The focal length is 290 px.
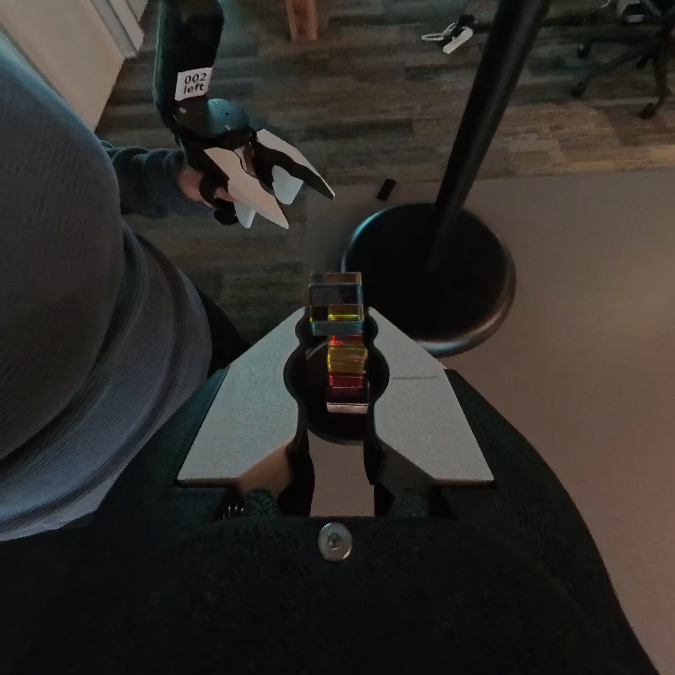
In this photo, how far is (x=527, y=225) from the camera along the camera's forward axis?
1.469 ft

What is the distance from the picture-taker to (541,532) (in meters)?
0.055

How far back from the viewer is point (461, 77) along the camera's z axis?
6.154 ft

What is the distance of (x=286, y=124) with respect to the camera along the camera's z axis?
71.66 inches

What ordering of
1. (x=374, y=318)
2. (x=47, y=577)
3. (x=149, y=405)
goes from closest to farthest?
1. (x=374, y=318)
2. (x=149, y=405)
3. (x=47, y=577)

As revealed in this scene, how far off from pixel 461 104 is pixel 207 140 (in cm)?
213.3

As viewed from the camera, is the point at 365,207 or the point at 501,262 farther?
the point at 365,207

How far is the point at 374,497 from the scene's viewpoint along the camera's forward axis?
330mm

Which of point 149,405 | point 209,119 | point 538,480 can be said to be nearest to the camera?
point 538,480

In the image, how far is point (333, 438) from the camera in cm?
26.4

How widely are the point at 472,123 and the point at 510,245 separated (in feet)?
0.883

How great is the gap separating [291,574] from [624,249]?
1.929 ft

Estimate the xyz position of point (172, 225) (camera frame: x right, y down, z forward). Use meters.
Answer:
(-0.883, -0.601, 1.584)

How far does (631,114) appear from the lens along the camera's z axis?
65.55 inches

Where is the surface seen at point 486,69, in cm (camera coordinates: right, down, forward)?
(9.8, -17.5, 19.2)

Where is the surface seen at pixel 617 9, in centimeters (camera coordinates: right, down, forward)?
(191.1, -223.4, 200.2)

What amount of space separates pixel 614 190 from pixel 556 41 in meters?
2.492

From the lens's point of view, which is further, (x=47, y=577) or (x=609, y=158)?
(x=609, y=158)

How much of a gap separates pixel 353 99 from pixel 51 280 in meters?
2.237

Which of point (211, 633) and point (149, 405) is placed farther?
point (149, 405)

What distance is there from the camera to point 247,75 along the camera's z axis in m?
2.020

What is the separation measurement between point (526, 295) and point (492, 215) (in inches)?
5.65

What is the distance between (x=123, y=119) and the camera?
75.99 inches
